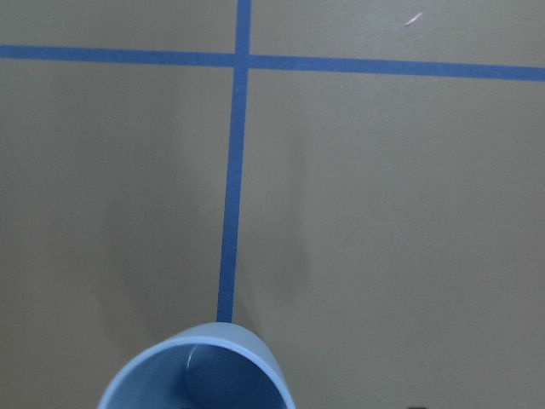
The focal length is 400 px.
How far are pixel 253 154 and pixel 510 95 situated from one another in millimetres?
180

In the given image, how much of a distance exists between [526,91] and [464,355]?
18.2cm

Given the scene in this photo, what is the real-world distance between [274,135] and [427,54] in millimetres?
121

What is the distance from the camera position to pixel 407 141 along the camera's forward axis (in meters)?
0.267

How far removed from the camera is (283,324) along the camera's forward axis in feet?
0.831

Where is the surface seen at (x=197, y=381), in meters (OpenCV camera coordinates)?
(-0.047, 0.109, 0.248)

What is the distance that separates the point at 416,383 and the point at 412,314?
0.042 metres

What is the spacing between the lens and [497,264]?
0.257 meters

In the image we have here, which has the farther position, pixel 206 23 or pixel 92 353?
pixel 206 23

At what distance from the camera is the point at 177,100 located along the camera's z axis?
0.887ft

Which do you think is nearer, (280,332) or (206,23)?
(280,332)

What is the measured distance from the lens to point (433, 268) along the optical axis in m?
0.257

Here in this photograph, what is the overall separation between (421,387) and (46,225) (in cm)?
26.3

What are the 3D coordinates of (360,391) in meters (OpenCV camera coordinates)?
(0.055, 0.116, 0.248)

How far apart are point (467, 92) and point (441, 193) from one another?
0.240 ft

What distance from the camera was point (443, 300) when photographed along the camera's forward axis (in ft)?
0.836

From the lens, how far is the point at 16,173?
0.868 feet

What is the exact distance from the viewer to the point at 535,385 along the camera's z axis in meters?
0.248

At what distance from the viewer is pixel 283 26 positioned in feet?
0.906

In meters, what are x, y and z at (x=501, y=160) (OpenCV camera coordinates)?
(0.153, -0.031, 0.265)
